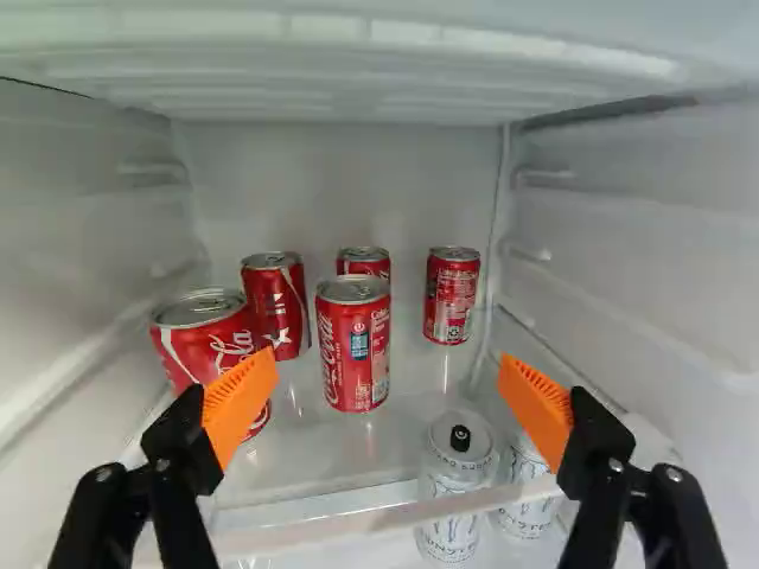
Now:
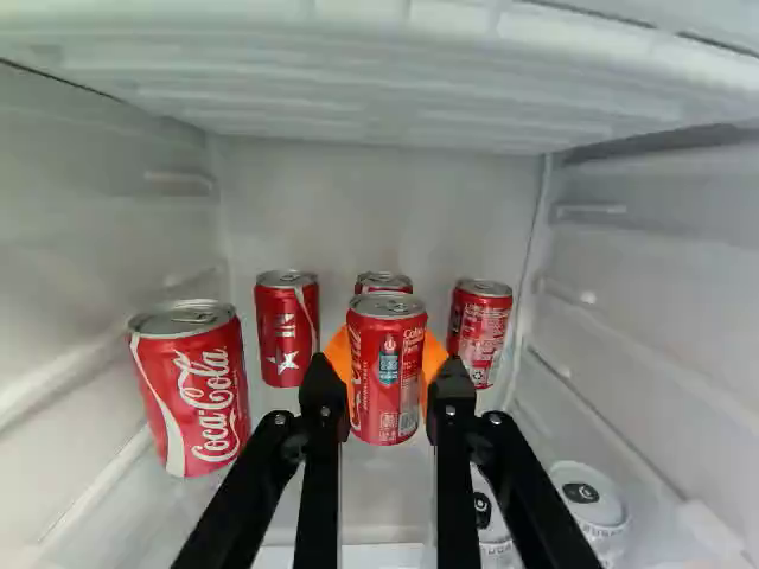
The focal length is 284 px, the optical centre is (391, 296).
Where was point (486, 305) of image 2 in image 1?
[457, 269]
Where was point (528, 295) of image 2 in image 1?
[495, 257]
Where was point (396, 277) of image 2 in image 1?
[375, 250]
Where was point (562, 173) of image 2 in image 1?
[520, 141]
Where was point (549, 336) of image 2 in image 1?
[515, 292]
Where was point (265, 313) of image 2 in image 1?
[254, 294]
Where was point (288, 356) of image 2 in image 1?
[282, 332]
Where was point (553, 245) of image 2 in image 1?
[514, 210]
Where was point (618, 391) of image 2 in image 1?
[571, 333]
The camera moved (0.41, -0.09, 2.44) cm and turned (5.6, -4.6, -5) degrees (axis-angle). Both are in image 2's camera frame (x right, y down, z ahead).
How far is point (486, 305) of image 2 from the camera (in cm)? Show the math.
Same point in image 1: (457, 269)
Lens distortion: small
With the camera's turn undone = (457, 269) rotated by (-5.6, 4.6, 5) degrees = (482, 303)
Parallax in x = 482 - 486 = -4 px, too small to triangulate
Depth ≈ 25.6 cm
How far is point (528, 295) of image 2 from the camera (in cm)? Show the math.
Same point in image 1: (495, 257)
Lens distortion: small
With the camera's turn undone = (495, 257) rotated by (-5.6, 4.6, 5) degrees = (523, 295)
Parallax in x = 523 - 528 = -5 px, too small to triangulate
Depth ≈ 36.2 cm
